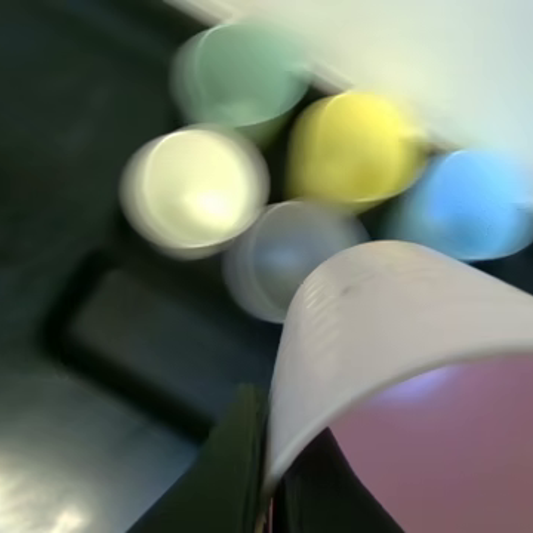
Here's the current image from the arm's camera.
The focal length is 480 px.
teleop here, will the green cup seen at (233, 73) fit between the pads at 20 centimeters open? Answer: yes
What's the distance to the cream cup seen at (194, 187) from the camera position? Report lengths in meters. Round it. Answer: 0.30 meters
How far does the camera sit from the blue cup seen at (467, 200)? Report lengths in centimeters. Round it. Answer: 32 centimeters
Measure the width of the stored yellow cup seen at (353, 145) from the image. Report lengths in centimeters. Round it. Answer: 9 centimeters
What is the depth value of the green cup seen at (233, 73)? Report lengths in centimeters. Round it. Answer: 32 centimeters
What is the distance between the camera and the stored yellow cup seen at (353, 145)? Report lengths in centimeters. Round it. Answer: 31 centimeters
